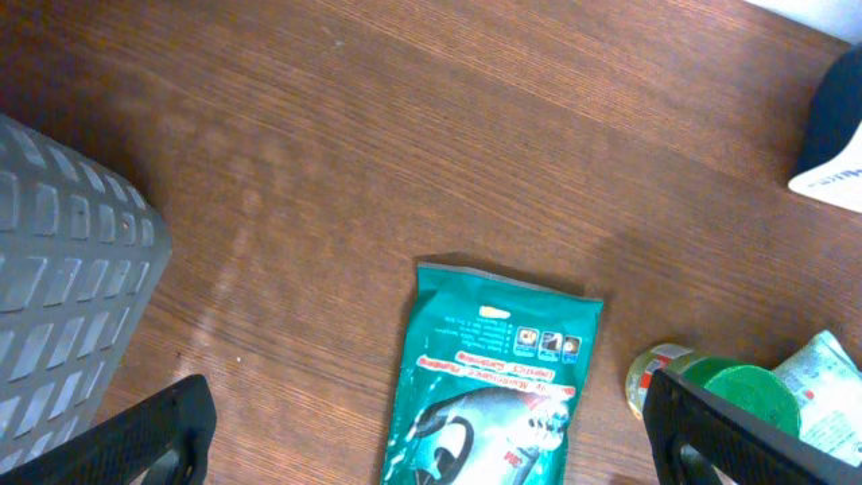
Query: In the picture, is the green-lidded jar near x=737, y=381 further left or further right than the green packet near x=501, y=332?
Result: right
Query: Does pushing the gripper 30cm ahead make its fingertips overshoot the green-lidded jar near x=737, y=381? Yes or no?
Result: yes
